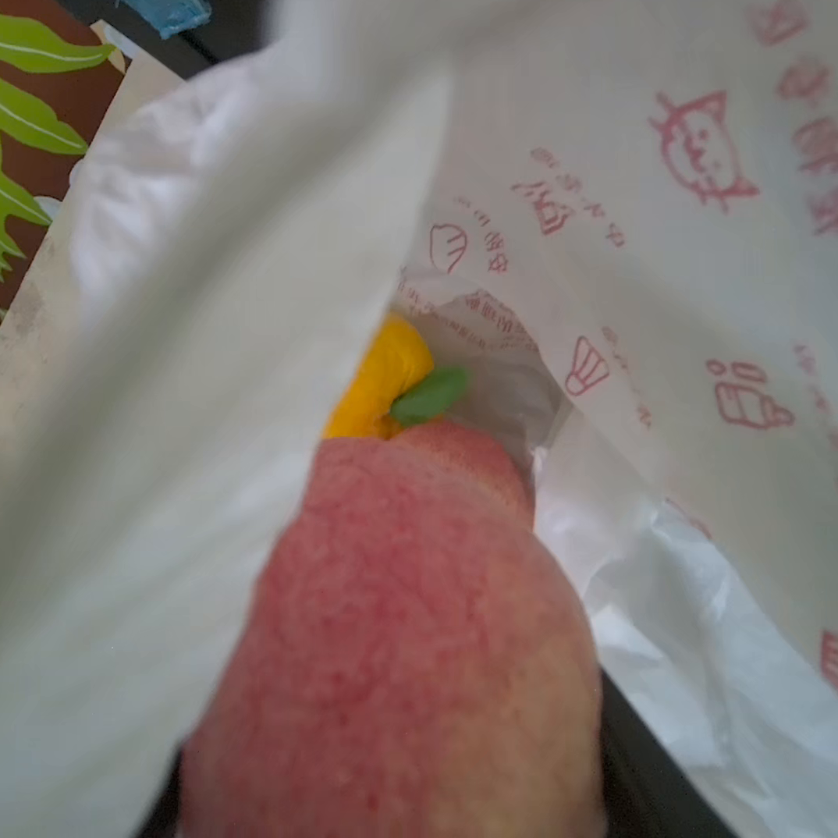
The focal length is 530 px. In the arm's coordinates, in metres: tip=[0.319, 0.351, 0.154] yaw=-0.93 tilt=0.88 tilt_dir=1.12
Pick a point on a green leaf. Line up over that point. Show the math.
Green leaf: at (434, 394)
Spot straight below the gripper: (560, 596)
Offset right in the picture ≈ -0.028 m
Offset up in the picture ≈ 0.070 m
Picture right, in the arm's axes = (cos(yaw), sin(yaw)) = (cos(-0.93), sin(-0.93)) = (0.598, -0.802)
Picture up, in the arm's axes = (-sin(yaw), cos(yaw)) = (0.802, 0.598)
Move = offset right × picture right + offset up × picture up = -0.028 × (0.598, -0.802) + 0.070 × (0.802, 0.598) = (0.039, 0.064) m
New position = tip + move = (0.319, 0.351) + (0.039, 0.064) = (0.358, 0.415) m
Length of the move = √(0.039² + 0.064²) = 0.075 m
Already lined up (within 0.02 m)? 0.075 ≥ 0.02, so no
